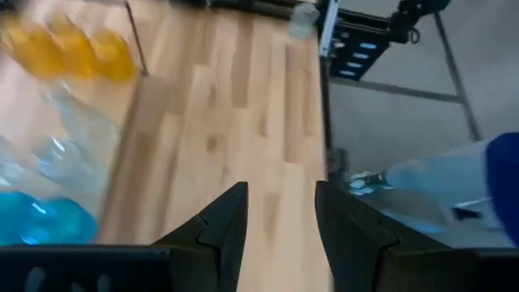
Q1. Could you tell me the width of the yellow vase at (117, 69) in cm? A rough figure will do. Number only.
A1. 5

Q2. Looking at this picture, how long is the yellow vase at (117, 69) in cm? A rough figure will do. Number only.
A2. 10

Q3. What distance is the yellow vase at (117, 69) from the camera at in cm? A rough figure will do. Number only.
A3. 49

